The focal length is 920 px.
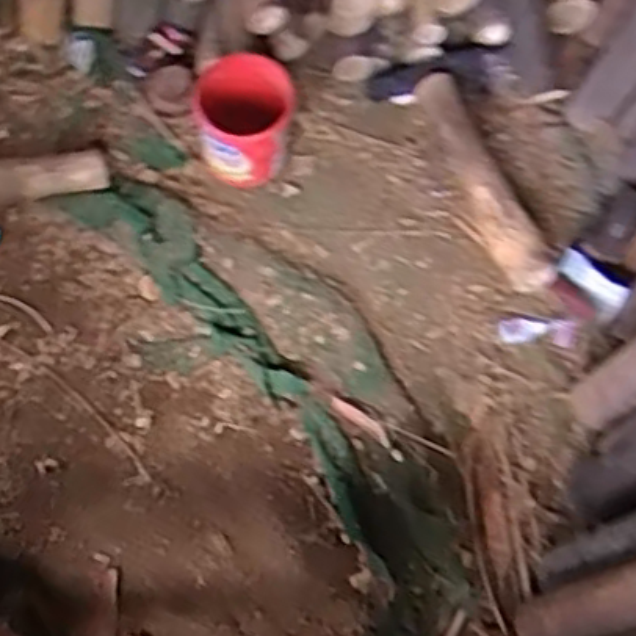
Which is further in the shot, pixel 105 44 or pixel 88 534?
pixel 105 44

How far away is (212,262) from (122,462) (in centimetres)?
33.0

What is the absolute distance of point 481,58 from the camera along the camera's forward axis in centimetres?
153.6

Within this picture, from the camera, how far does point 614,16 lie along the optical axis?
1.536m

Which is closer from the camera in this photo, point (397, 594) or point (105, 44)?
point (397, 594)

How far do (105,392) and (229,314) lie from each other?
210 millimetres

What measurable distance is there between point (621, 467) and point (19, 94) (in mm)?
1060

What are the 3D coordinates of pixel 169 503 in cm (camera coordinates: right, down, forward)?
(-20.0, 25.0, 120.6)

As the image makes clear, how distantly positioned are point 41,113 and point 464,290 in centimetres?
73.3

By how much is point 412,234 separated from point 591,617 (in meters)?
0.618

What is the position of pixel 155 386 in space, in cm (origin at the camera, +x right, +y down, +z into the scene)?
(-23.1, 9.7, 127.6)

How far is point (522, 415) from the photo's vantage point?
130.3 cm

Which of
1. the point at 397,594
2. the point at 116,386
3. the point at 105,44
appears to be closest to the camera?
the point at 397,594

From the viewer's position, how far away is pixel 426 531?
1203mm

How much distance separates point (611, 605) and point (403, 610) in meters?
0.247

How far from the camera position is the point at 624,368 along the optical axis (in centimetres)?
120.4

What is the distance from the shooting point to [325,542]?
1.194 meters

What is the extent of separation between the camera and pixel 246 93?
4.544 feet

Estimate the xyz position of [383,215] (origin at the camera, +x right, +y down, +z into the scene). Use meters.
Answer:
(0.095, -0.156, 1.442)

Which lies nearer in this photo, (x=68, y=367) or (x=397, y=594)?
(x=397, y=594)

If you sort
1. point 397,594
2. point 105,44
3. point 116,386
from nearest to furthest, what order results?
point 397,594, point 116,386, point 105,44

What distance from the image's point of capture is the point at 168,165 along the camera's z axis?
1.440 meters

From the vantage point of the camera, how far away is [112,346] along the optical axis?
50.98 inches
